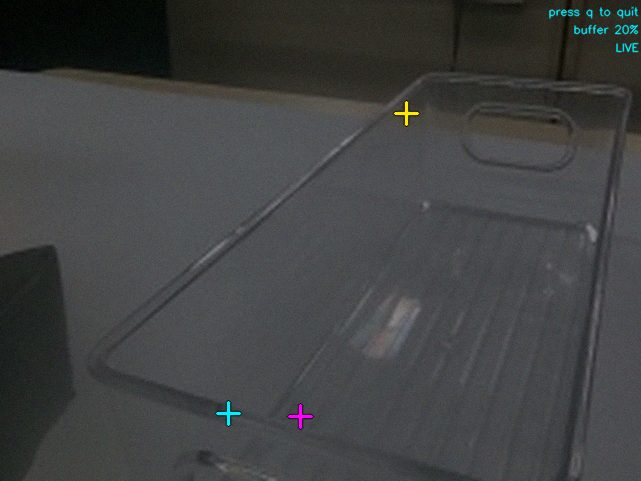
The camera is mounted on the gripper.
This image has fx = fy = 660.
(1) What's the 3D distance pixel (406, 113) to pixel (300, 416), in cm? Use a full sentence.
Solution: The real-world distance between pixel (406, 113) and pixel (300, 416) is approximately 15.4 cm.
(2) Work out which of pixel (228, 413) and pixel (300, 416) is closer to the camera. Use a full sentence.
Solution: Measured from the camera, the closer of pixel (228, 413) and pixel (300, 416) is pixel (228, 413).
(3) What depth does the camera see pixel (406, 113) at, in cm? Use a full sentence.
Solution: Relative to the camera, pixel (406, 113) sits at a depth of 31.1 cm.
